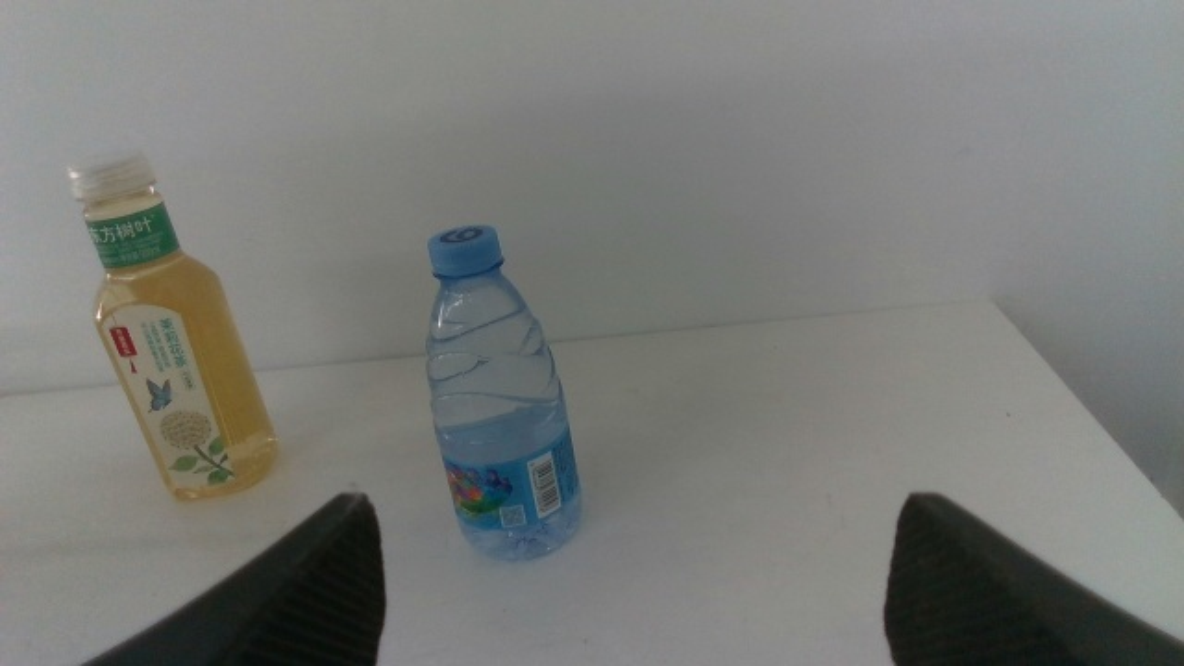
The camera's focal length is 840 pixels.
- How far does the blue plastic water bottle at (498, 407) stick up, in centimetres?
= 16.3
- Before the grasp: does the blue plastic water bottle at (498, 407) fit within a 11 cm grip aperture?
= yes
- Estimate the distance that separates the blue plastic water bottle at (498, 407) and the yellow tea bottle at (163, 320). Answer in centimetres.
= 21.4
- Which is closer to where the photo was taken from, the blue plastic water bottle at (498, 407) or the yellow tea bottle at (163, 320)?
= blue plastic water bottle
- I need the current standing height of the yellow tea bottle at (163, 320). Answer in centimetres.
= 19.4
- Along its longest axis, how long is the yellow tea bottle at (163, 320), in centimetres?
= 20.4
